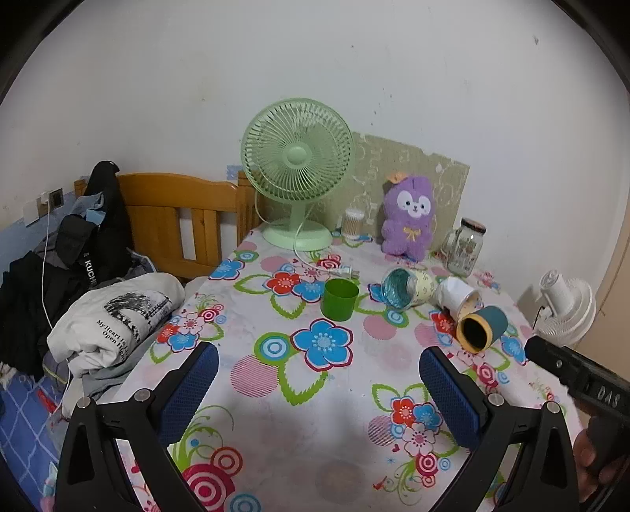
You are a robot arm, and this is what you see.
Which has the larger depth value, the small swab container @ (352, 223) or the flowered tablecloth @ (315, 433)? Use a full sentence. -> Of the small swab container @ (352, 223) and the flowered tablecloth @ (315, 433), the one farther from the camera is the small swab container.
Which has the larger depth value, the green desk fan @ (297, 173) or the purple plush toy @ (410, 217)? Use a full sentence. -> Of the green desk fan @ (297, 173) and the purple plush toy @ (410, 217), the one farther from the camera is the purple plush toy.
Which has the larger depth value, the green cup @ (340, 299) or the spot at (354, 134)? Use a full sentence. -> Of the green cup @ (340, 299) and the spot at (354, 134), the one farther from the camera is the spot at (354, 134).
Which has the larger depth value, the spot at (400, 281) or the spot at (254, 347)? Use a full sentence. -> Of the spot at (400, 281) and the spot at (254, 347), the one farther from the camera is the spot at (400, 281).
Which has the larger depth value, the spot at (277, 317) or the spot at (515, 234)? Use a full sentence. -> Of the spot at (277, 317) and the spot at (515, 234), the one farther from the camera is the spot at (515, 234).
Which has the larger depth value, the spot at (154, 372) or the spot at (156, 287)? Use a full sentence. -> Of the spot at (154, 372) and the spot at (156, 287), the one farther from the camera is the spot at (156, 287).
